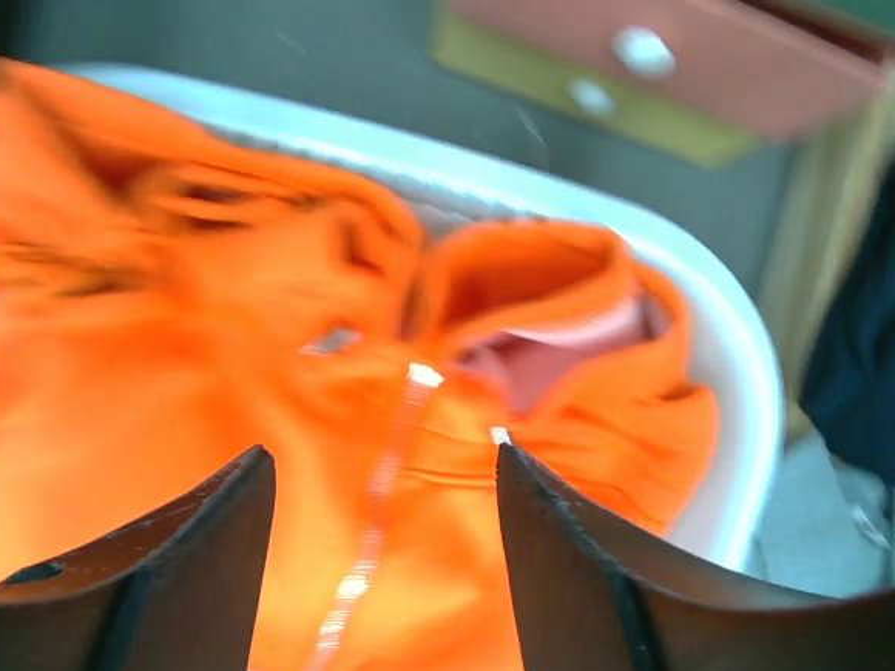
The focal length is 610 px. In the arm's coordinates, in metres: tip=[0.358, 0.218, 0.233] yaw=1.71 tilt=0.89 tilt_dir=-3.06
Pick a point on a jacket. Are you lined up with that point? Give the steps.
Jacket: pixel (216, 386)
Spot straight below the gripper: (370, 422)
Gap right in the image ≈ -0.069 m
Gap up in the image ≈ 0.016 m
Image right, in the arm's axes = (cos(yaw), sin(yaw)) = (cos(1.71), sin(1.71)) = (-0.139, 0.990)
Image up, in the arm's axes = (-sin(yaw), cos(yaw)) = (-0.990, -0.139)
Move = gap right * image right + gap up * image up = -0.069 * (-0.139, 0.990) + 0.016 * (-0.990, -0.139) = (-0.006, -0.071) m
New position = tip + move = (0.358, 0.218) + (-0.006, -0.071) = (0.352, 0.147) m
Distance to move = sqrt((-0.006)^2 + (-0.071)^2) = 0.071 m
Lined up (within 0.02 m)? 0.071 >= 0.02, so no
